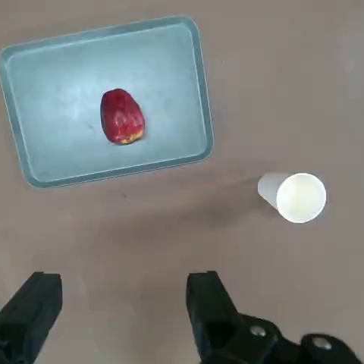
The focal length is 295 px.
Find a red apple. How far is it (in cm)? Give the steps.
Location: (121, 117)
Edges: (110, 90), (131, 142)
Apparent size = √((131 − 110)² + (142 − 90)²) = 56 px
Actual size ≈ 8.9 cm
Depth = focal length × actual size ÷ apparent size = 295 × 8.9 ÷ 56 = 46.9 cm
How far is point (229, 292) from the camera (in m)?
0.588
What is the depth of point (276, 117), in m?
0.531
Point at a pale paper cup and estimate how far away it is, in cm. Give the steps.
Location: (294, 197)
Edges: (261, 197), (326, 199)
Apparent size = √((326 − 261)² + (199 − 197)²) = 65 px
Actual size ≈ 10.2 cm
Depth = focal length × actual size ÷ apparent size = 295 × 10.2 ÷ 65 = 46.3 cm
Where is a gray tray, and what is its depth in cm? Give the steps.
Location: (52, 91)
Edges: (10, 119), (206, 85)
Apparent size = √((206 − 10)² + (119 − 85)²) = 199 px
Actual size ≈ 35.5 cm
Depth = focal length × actual size ÷ apparent size = 295 × 35.5 ÷ 199 = 52.6 cm
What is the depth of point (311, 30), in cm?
50.7
